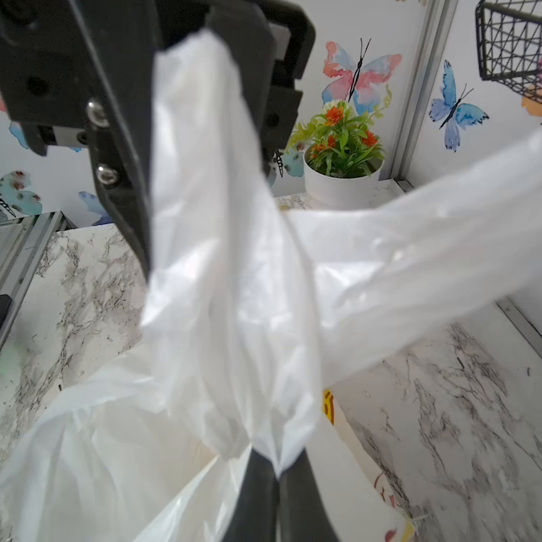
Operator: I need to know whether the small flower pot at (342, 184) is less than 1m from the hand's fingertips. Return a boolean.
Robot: True
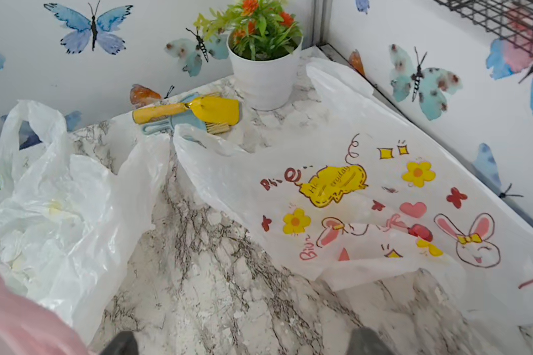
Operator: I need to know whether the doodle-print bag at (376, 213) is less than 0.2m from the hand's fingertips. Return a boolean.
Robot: False
